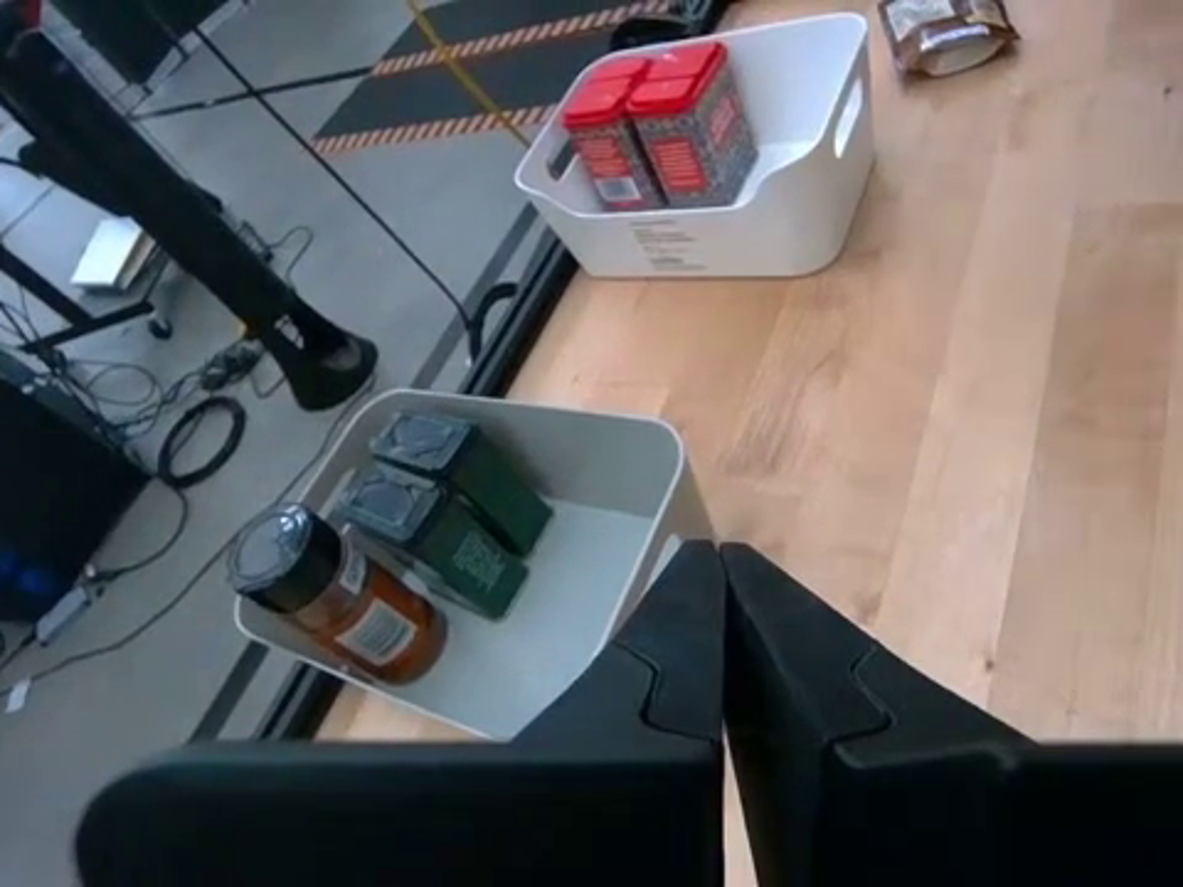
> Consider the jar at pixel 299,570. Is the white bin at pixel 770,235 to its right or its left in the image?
right
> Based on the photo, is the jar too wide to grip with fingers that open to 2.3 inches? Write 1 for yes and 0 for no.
0
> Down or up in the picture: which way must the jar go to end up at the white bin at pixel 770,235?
up
